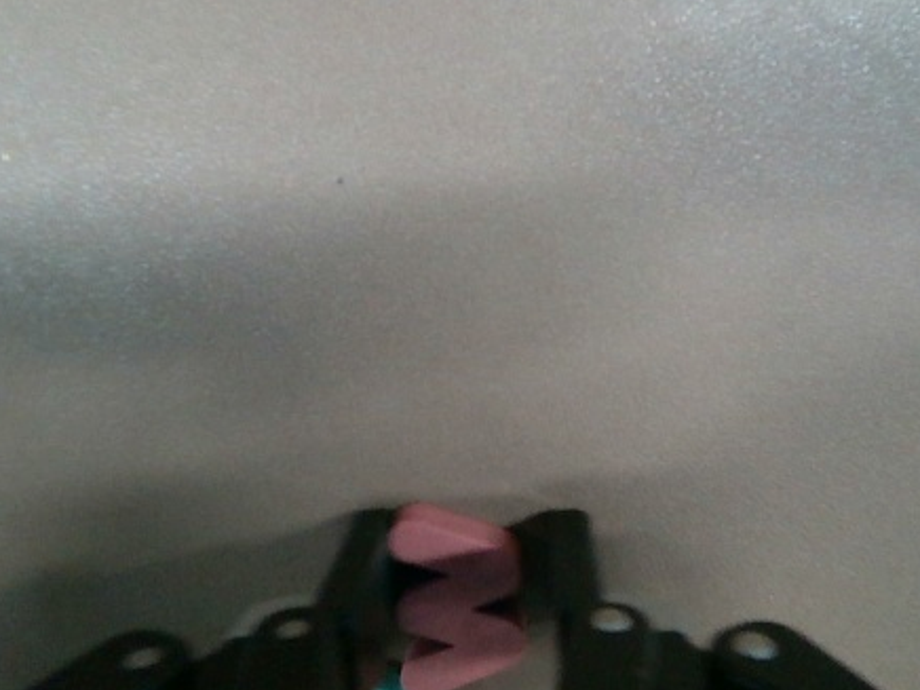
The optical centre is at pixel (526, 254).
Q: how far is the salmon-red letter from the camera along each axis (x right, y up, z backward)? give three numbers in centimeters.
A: (-1.3, -6.3, -14.8)
